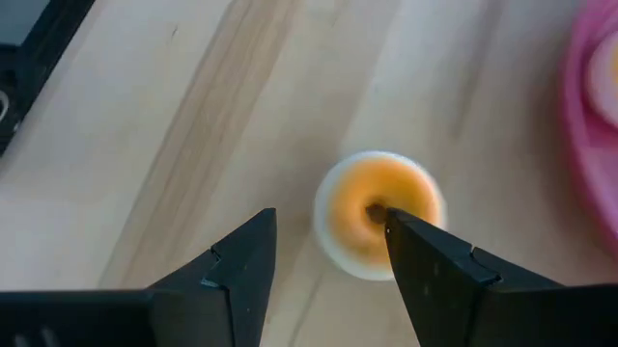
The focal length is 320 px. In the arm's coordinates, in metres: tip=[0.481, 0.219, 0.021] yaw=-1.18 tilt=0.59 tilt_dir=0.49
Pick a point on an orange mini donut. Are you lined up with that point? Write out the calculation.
Orange mini donut: at (378, 219)
Where the gripper would land: (335, 225)
Offset right in the picture: about 0.016 m
Offset up in the picture: about 0.002 m
Picture right, in the arm's axes = (cos(yaw), sin(yaw)) = (cos(-1.18), sin(-1.18)) = (0.381, -0.925)
Picture up, in the arm's axes = (-sin(yaw), cos(yaw)) = (0.925, 0.381)
Move = offset right * picture right + offset up * picture up = 0.016 * (0.381, -0.925) + 0.002 * (0.925, 0.381) = (0.008, -0.014) m
Target = tip + move = (0.481, 0.219) + (0.008, -0.014) = (0.489, 0.205) m
Length of the move = sqrt(0.008^2 + (-0.014)^2) = 0.016 m
Lined up (within 0.02 m)? 0.016 < 0.02, so yes
